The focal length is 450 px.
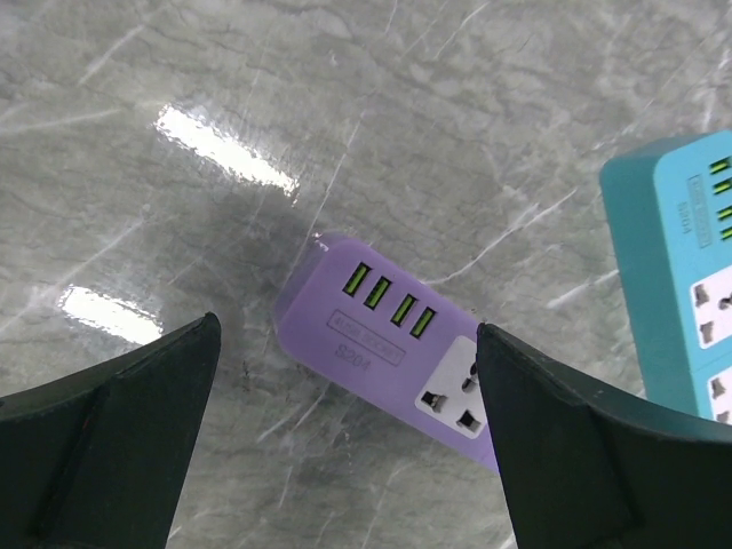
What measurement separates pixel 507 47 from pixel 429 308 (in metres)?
0.121

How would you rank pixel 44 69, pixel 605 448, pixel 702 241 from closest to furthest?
pixel 605 448
pixel 44 69
pixel 702 241

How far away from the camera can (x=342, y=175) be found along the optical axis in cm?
18.5

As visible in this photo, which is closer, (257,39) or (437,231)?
(257,39)

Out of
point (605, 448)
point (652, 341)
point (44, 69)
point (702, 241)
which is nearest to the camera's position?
point (605, 448)

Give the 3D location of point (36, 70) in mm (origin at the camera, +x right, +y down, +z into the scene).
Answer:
(-114, -72, 153)

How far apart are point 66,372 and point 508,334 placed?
0.162 m

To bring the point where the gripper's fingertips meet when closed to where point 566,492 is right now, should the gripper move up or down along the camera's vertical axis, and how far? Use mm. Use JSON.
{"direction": "down", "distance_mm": 23}

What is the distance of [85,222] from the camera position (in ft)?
0.537

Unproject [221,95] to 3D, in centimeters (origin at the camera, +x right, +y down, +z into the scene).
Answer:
(-5.4, -6.9, 16.9)

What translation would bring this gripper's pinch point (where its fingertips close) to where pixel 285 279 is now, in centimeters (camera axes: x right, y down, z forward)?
(-2.7, -1.7, 3.6)

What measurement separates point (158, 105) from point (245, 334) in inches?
3.68

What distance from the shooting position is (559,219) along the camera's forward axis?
0.214 m

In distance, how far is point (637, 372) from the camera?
0.786ft

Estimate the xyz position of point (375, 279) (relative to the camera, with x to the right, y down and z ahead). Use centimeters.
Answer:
(0.4, 0.1, 16.3)

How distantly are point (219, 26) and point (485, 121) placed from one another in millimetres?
115

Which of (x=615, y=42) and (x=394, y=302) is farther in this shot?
(x=615, y=42)

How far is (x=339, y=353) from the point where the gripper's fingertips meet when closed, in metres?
0.018

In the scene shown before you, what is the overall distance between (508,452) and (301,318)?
80 mm

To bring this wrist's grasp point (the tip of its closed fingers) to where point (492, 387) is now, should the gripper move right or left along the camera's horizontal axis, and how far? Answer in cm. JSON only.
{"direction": "right", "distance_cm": 4.3}

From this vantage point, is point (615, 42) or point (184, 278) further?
point (615, 42)

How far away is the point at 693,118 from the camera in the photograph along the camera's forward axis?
22.5 centimetres

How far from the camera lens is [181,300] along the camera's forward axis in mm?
176

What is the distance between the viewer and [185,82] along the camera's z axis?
0.166 metres

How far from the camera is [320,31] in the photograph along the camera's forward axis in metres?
0.175

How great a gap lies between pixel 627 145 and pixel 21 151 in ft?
0.846

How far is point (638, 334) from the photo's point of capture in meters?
0.231
